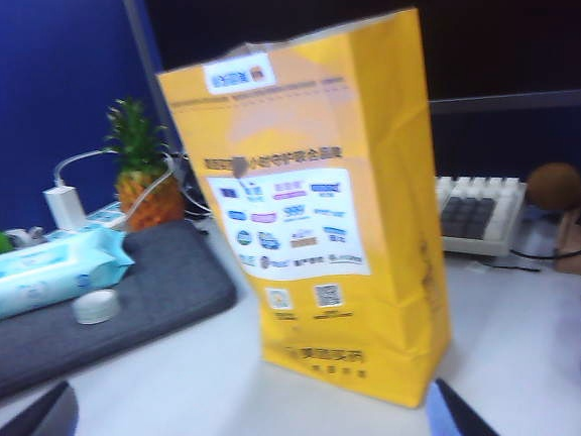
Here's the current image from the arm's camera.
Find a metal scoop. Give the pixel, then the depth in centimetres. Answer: No metal scoop in this image.
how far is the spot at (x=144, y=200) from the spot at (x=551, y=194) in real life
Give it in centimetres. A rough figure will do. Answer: 59 cm.
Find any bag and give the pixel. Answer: (x=320, y=200)
